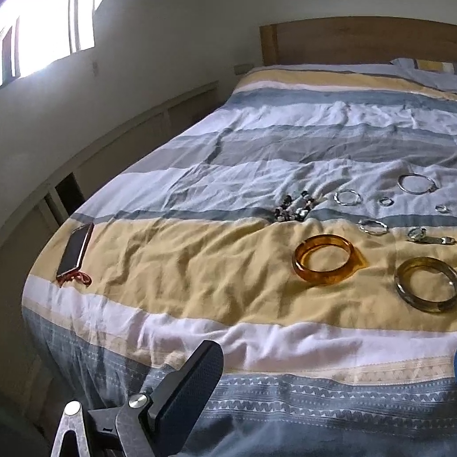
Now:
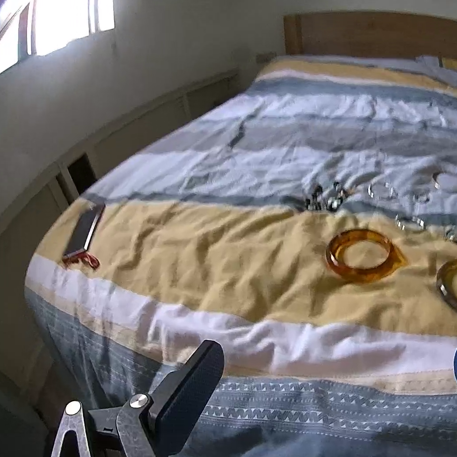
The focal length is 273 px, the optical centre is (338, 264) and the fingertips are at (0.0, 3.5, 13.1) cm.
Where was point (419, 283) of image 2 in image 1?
[377, 283]
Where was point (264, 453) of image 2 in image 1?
[235, 441]
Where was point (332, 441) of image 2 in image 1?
[292, 427]
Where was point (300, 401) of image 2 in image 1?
[266, 393]
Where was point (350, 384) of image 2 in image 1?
[311, 377]
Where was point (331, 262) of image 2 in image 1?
[296, 267]
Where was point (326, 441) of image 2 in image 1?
[287, 428]
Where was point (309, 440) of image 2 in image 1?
[272, 427]
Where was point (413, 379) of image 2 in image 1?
[369, 371]
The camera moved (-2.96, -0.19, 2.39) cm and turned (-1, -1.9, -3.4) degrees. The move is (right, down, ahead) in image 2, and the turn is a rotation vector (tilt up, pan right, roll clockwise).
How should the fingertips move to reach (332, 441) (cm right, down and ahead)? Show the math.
Same point in image 1: (292, 427)
Lens distortion: too large to triangulate
Depth: about 15.1 cm
Right of the camera: about -0.4 cm
Down from the camera: about 11.5 cm
Offset = (right, down, depth) - fingertips = (-0.4, 11.5, 15.1) - (0.0, 3.5, 13.1) = (-0.4, 8.0, 2.0) cm
Between the fingers? no
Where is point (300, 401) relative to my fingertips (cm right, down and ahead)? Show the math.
Same point in image 1: (266, 393)
Lens distortion: too large to triangulate
Depth: about 17.7 cm
Right of the camera: about -2.7 cm
Down from the camera: about 9.8 cm
Offset = (right, down, depth) - fingertips = (-2.7, 9.8, 17.7) - (0.0, 3.5, 13.1) = (-2.7, 6.3, 4.6) cm
Between the fingers? no
